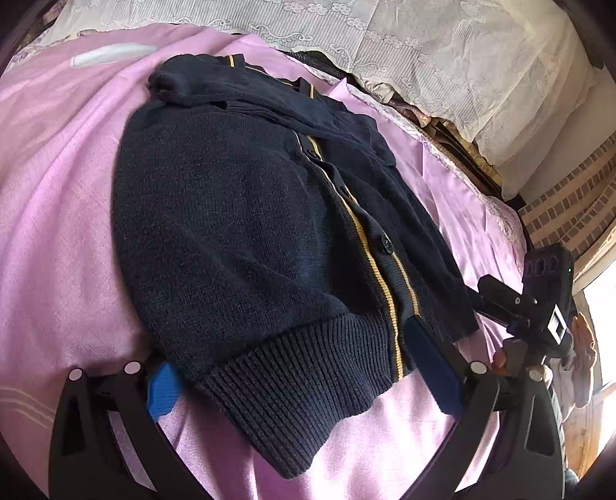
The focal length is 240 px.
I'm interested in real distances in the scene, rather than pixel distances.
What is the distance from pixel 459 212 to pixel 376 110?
283 mm

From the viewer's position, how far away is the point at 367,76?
0.517 m

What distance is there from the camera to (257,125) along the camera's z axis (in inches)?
6.92

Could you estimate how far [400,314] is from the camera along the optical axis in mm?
144

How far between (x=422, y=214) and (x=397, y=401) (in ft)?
0.682

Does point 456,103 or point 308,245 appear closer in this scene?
point 308,245

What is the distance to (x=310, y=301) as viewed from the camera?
114mm

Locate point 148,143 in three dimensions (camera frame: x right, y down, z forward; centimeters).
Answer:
(-9.7, -6.7, 11.1)

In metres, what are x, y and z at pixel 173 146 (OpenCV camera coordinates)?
(-0.081, -0.064, 0.118)

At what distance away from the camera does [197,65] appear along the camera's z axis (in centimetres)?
18.4

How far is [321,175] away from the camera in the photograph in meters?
0.183

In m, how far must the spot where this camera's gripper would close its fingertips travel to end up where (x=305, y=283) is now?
0.018

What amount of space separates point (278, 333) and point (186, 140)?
0.128 m

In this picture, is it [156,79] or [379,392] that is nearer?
[379,392]

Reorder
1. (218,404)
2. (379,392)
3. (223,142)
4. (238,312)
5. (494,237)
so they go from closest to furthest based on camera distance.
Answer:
1. (218,404)
2. (238,312)
3. (379,392)
4. (223,142)
5. (494,237)

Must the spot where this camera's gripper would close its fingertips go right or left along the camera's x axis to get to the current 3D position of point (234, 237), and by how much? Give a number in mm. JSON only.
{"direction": "left", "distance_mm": 36}

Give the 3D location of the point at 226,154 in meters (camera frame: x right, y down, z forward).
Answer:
(-0.052, -0.064, 0.139)

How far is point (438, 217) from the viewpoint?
30.3 centimetres

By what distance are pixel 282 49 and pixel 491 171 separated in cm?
84.7

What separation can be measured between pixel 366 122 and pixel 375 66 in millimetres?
339

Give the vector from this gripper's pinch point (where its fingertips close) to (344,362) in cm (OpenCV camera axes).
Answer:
(1.9, 2.0, -2.3)

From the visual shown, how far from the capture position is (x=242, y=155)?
5.78 inches

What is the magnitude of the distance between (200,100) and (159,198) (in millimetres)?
110

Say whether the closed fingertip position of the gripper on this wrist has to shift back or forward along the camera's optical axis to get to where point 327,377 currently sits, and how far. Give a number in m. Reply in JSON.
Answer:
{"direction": "back", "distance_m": 0.032}

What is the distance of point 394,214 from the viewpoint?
0.753ft

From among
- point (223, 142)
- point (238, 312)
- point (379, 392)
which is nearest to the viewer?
point (238, 312)

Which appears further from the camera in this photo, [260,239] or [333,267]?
[333,267]
